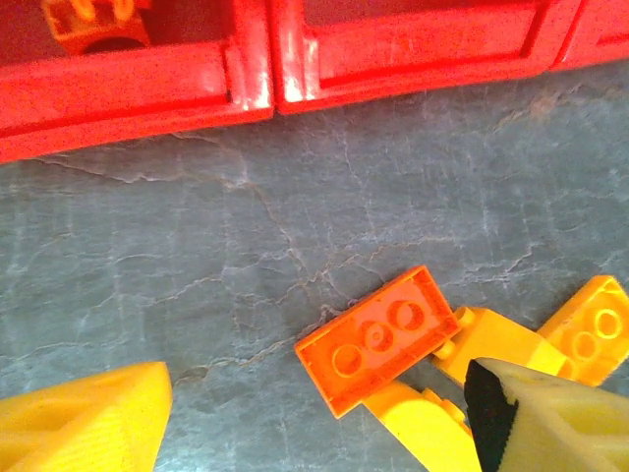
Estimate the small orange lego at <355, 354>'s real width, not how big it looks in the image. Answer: 3.3 cm.
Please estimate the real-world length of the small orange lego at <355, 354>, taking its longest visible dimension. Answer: 6.3 cm.
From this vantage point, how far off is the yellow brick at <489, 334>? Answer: 15.7 cm.
